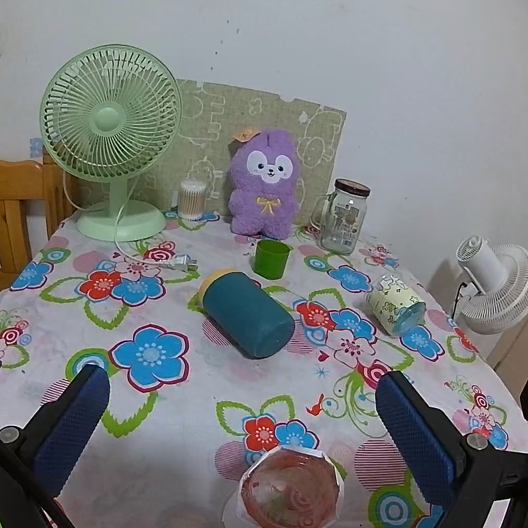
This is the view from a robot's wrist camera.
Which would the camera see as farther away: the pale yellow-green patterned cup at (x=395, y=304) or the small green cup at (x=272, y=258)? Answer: the small green cup
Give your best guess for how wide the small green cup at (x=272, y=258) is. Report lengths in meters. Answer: approx. 0.051 meters
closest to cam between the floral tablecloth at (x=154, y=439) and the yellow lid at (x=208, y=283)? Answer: the floral tablecloth
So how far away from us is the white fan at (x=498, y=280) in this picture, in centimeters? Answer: approx. 65.8 centimeters
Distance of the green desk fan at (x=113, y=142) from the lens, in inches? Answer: approx. 15.7 inches
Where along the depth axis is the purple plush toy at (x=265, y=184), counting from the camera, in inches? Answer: approx. 22.9 inches
